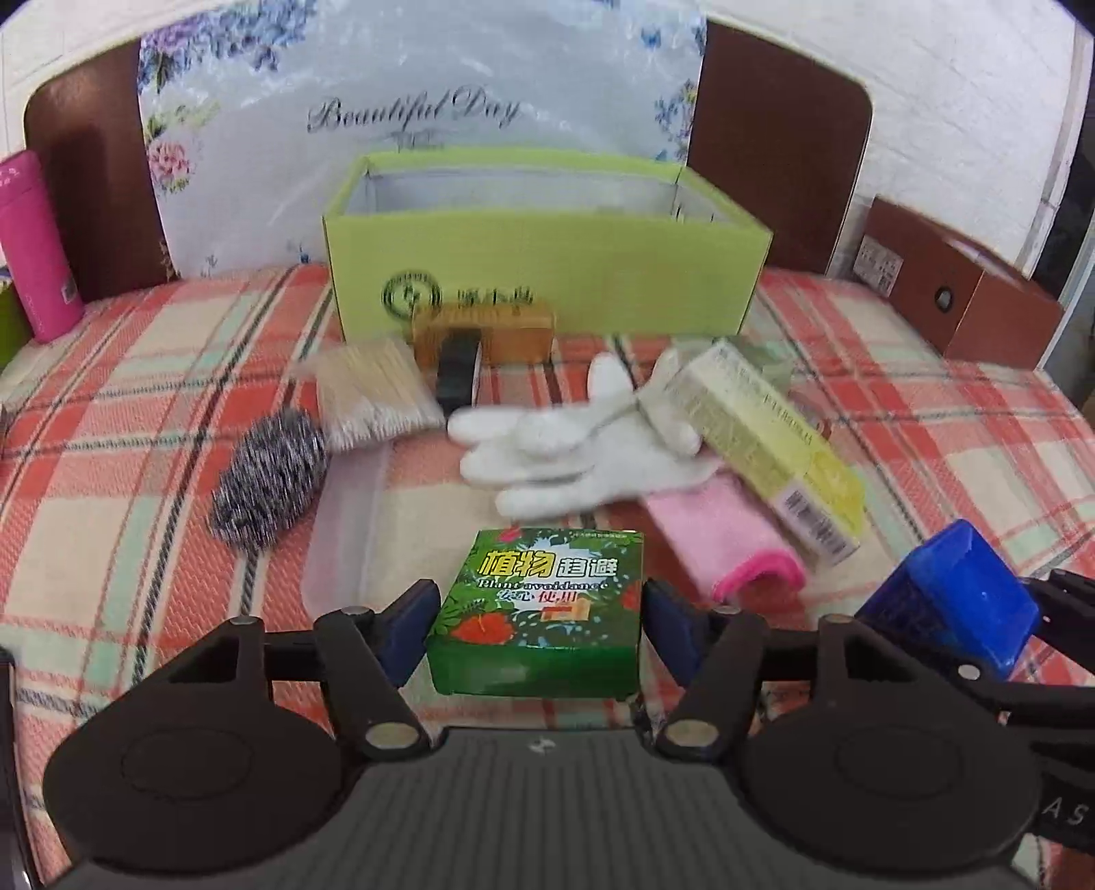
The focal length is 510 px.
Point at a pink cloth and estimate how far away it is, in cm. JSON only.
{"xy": [719, 540], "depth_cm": 19.4}
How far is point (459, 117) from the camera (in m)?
0.336
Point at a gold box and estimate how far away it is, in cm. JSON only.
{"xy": [486, 328], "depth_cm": 28.5}
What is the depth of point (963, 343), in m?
0.380
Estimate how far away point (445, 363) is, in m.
0.256
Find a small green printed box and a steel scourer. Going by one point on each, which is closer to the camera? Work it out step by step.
Small green printed box: at (540, 605), depth ≈ 12.7 cm
Steel scourer: at (271, 475), depth ≈ 18.8 cm
Comparison: 12.7 < 18.8
Closer: small green printed box
